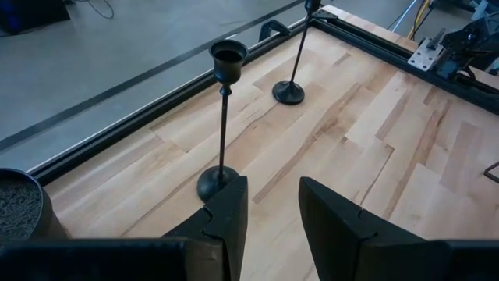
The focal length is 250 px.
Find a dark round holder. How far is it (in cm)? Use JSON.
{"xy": [288, 93], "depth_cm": 52.1}
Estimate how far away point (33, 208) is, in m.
0.25
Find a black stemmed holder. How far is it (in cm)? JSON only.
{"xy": [229, 51], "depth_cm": 21.6}
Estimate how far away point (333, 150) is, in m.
0.46
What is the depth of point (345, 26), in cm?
71.4
